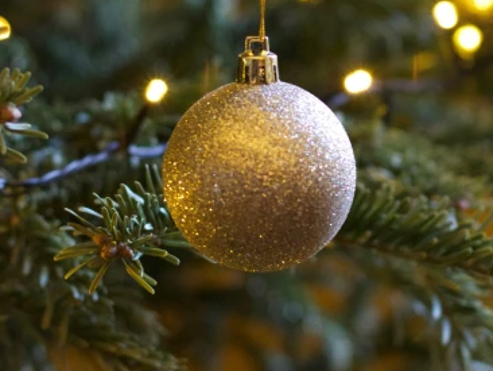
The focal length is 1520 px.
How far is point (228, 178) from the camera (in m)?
0.47
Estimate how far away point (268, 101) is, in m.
0.48
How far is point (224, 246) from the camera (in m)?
0.48
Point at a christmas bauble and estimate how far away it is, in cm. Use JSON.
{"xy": [257, 170], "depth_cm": 47.5}
